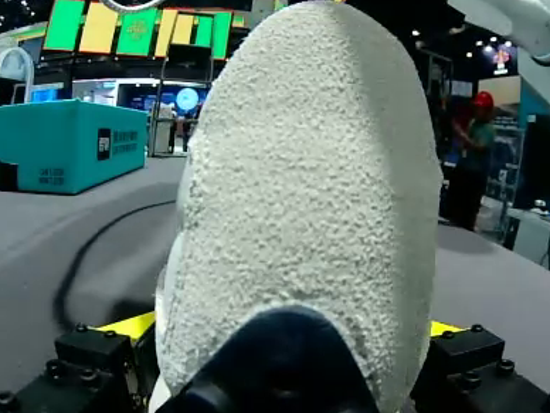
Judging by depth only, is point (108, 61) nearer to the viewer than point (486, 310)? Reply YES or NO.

NO

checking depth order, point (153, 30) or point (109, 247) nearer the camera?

point (109, 247)

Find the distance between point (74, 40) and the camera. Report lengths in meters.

3.95

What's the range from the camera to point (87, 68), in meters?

4.32

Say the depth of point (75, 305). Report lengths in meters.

0.14

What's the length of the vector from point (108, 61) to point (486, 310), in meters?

6.03

